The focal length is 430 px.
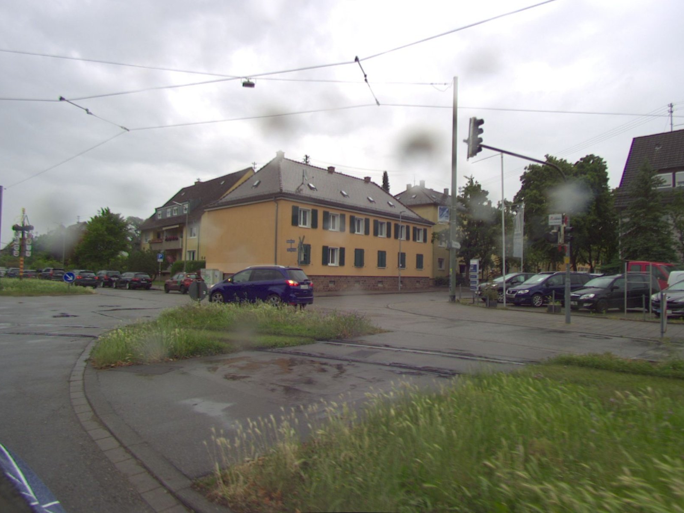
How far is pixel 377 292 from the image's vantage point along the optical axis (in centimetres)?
3603

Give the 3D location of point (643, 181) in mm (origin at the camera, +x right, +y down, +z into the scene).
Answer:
(19826, -4840, 27515)

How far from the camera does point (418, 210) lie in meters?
52.1

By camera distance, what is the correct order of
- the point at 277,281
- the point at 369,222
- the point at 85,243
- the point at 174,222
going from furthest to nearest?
the point at 85,243
the point at 174,222
the point at 369,222
the point at 277,281

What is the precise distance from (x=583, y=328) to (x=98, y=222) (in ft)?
190

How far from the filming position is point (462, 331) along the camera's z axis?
11433 millimetres

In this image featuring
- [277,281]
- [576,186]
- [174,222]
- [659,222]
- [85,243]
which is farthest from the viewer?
[85,243]

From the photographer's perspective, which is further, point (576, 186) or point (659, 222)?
point (576, 186)

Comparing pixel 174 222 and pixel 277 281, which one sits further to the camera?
pixel 174 222

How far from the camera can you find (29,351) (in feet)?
24.6

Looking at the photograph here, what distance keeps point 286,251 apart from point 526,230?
780 inches

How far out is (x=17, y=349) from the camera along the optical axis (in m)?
7.76

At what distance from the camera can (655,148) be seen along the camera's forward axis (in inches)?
1376

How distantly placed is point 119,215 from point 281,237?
1447 inches

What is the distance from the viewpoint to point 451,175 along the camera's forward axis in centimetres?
2259

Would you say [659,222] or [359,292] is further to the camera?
[359,292]

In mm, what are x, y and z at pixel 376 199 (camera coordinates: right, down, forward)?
(3408, -5518, 42063)

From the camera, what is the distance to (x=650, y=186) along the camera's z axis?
88.2 ft

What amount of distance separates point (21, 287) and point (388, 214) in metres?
28.4

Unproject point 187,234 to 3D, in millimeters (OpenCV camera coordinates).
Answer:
(-17562, -2392, 48951)

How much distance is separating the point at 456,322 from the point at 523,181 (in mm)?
25551

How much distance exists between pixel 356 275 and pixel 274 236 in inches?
339

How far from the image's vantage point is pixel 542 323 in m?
13.9
